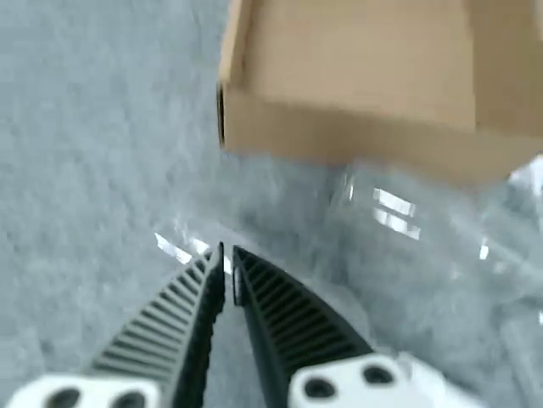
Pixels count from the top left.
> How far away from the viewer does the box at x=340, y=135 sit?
6.9 in or so.
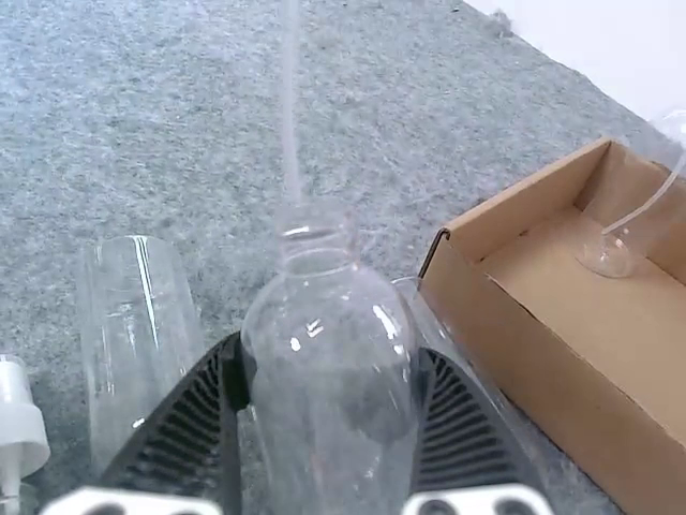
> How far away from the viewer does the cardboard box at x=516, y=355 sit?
8.5 in or so.
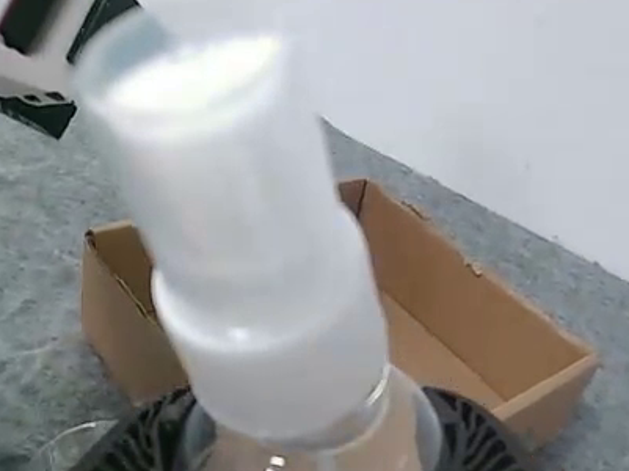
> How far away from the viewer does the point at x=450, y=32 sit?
18.3 in or so.
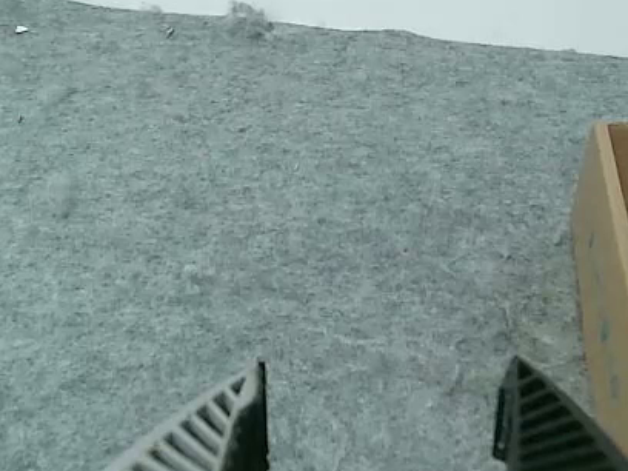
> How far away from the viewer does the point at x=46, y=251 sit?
11.1 in or so.
